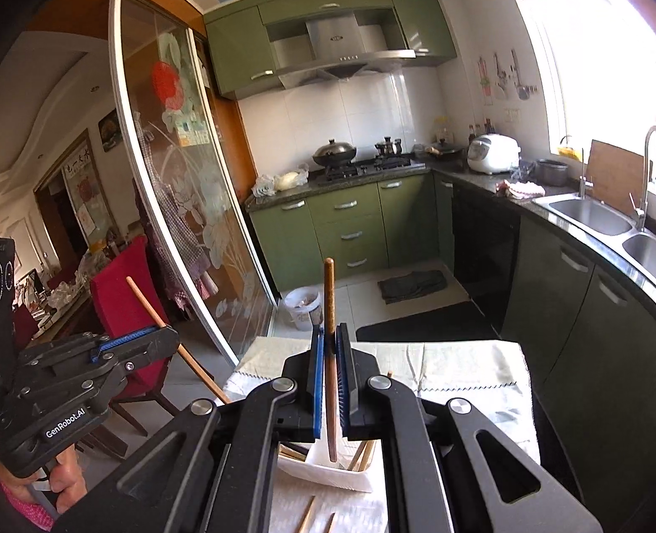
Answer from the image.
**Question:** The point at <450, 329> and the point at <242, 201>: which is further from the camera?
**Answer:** the point at <242, 201>

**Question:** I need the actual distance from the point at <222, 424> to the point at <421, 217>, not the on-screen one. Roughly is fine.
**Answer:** 183 centimetres

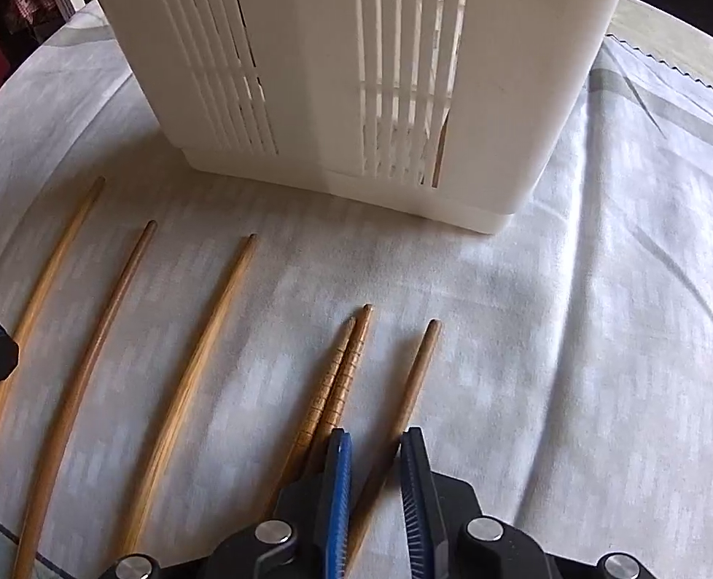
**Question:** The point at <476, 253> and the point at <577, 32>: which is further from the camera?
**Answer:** the point at <476, 253>

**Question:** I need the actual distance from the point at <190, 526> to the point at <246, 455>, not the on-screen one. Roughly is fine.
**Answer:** 3 centimetres

